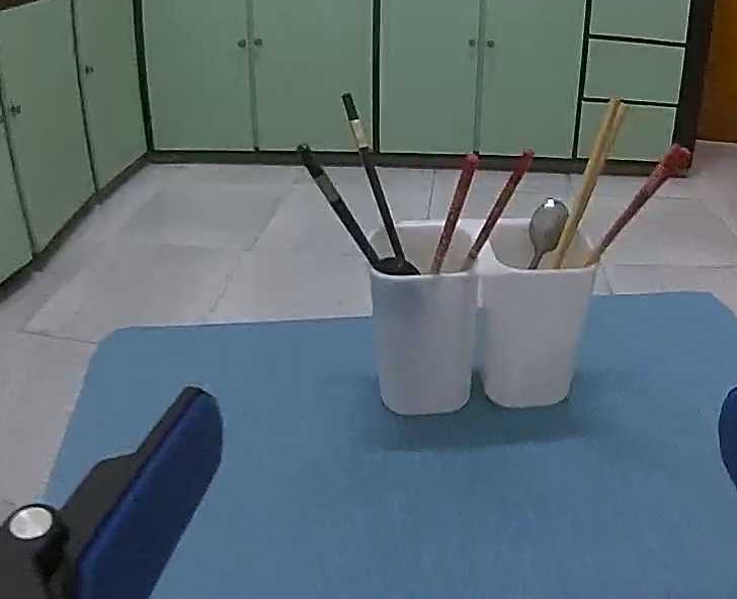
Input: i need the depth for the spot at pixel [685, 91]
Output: Approximately 1.92 m
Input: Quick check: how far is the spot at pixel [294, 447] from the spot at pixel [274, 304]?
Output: Approximately 1.10 m
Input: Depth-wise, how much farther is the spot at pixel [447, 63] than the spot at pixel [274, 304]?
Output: Approximately 0.51 m
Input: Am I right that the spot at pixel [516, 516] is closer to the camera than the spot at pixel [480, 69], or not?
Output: Yes
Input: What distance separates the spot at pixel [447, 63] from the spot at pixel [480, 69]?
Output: Approximately 0.11 m
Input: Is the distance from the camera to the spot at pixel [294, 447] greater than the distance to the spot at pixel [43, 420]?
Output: No
